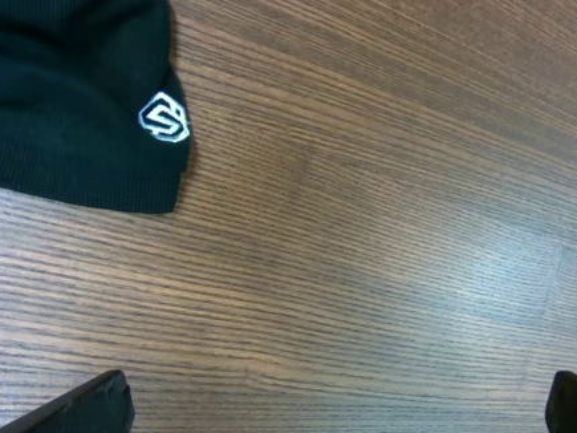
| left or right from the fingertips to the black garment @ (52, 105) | left |
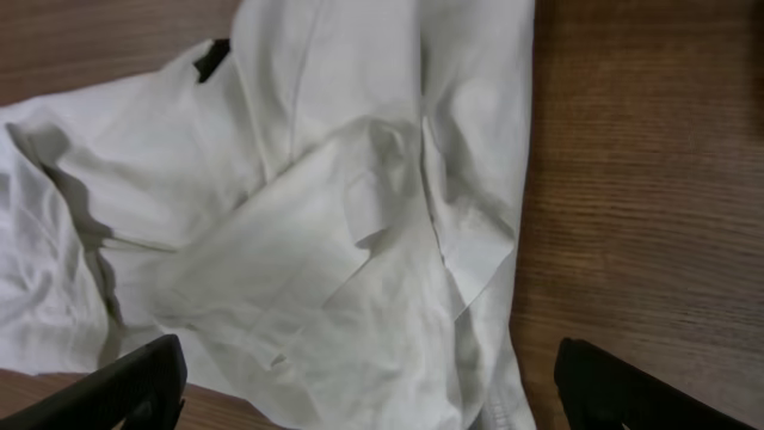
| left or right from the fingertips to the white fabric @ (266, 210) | left |
